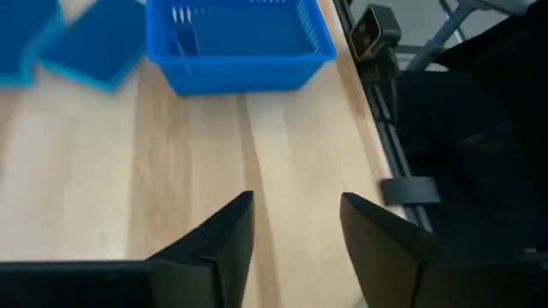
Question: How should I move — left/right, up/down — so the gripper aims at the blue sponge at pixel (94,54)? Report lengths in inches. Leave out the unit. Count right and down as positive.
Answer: [-7.0, -2.3]

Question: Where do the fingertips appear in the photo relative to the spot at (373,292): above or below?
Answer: above

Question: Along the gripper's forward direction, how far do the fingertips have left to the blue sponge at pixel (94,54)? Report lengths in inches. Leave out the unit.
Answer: 6.8

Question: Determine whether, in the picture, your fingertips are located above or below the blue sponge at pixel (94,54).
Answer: below

